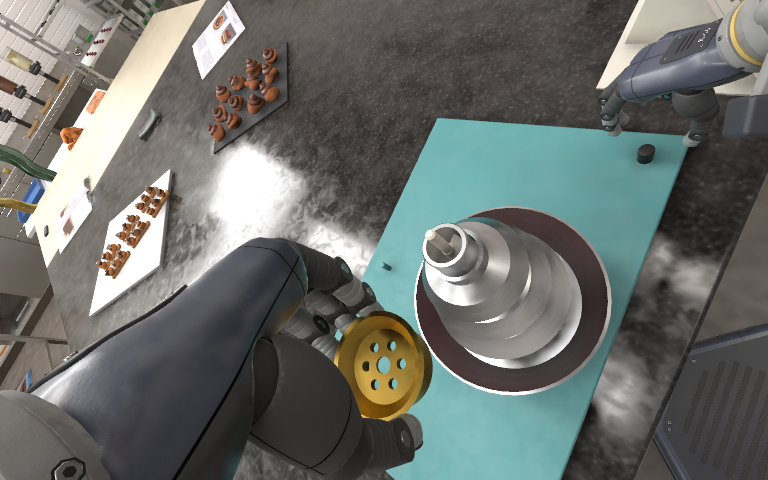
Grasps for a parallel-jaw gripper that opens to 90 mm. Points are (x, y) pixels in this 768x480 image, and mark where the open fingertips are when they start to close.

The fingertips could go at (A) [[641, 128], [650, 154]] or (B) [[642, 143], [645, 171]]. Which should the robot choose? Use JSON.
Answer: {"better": "B", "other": "finger_hits_object"}

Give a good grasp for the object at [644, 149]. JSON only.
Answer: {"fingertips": [[627, 157], [664, 156]]}

